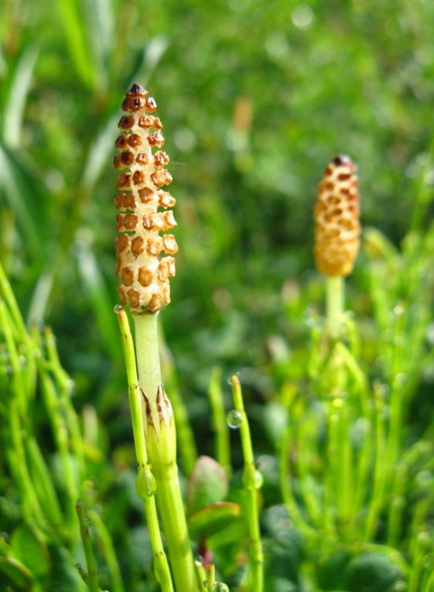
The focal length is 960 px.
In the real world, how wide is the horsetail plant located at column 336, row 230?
0.8 cm
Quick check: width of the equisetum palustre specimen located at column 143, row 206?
0.8 cm
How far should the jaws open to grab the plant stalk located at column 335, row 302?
0.3 cm
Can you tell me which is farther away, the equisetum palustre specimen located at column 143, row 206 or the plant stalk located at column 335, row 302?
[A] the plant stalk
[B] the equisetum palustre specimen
[A] the plant stalk
